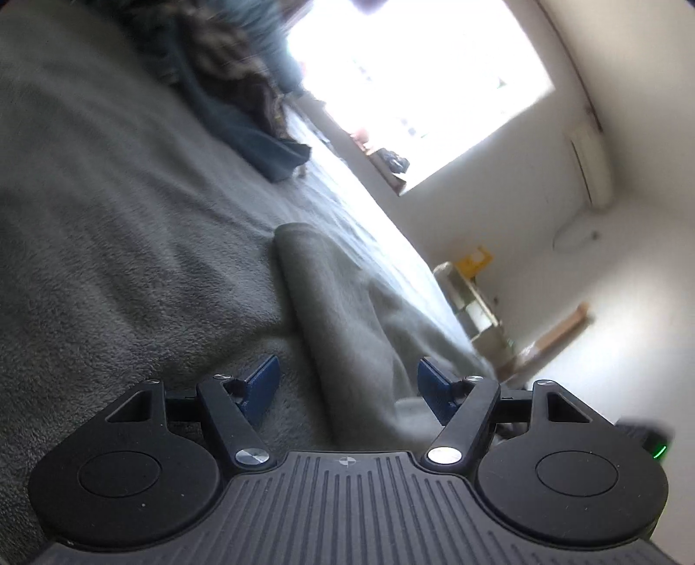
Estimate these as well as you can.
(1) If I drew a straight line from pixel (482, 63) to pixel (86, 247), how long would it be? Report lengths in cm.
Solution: Around 309.7 cm.
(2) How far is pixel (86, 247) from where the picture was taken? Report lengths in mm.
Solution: The depth is 96 mm.
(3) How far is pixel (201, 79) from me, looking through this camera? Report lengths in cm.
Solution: It's 30.3 cm away.
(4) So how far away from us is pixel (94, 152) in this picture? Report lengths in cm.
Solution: It's 12.1 cm away.
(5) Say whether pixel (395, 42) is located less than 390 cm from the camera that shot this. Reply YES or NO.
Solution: YES
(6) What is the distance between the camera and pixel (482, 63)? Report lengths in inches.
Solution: The depth is 85.3 in.
